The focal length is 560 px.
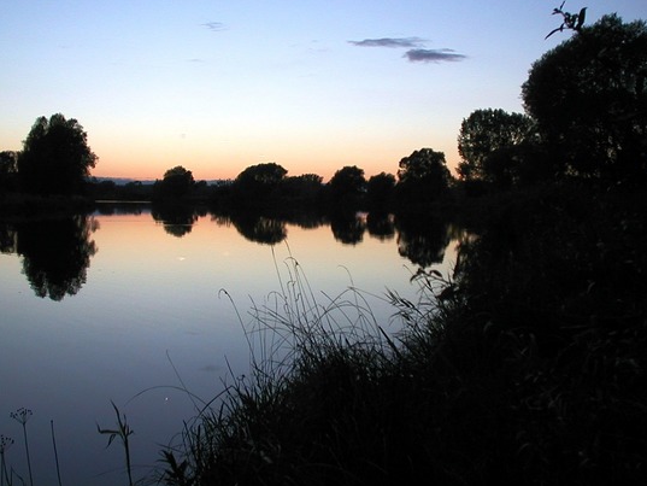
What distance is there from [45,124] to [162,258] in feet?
165

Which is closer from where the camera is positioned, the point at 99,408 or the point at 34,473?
the point at 34,473

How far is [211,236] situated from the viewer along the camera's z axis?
99.4 ft

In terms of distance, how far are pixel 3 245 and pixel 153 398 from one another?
20.2 metres

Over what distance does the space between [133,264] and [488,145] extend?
49818 mm

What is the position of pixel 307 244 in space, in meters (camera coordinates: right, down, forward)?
(-0.74, 0.05, 25.68)

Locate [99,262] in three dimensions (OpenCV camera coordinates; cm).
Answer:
(-751, 65, 1840)

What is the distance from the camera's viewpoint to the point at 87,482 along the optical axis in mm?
4660

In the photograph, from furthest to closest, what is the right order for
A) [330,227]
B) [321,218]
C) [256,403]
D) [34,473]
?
1. [321,218]
2. [330,227]
3. [34,473]
4. [256,403]

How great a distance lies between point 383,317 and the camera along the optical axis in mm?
9456

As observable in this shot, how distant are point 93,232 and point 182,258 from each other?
48.9ft

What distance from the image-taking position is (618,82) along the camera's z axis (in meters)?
2.21

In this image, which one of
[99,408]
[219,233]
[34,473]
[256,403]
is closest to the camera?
[256,403]

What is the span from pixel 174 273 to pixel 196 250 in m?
6.84

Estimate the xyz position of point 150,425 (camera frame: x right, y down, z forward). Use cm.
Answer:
(-177, 185, 568)

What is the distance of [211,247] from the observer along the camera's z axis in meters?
23.6

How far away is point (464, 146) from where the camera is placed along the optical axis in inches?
2454

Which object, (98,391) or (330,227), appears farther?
(330,227)

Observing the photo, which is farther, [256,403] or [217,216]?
[217,216]

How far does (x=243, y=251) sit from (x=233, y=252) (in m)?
0.59

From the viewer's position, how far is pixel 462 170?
63.0 meters

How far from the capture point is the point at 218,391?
6.50 m

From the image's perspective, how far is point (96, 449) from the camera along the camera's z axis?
523cm
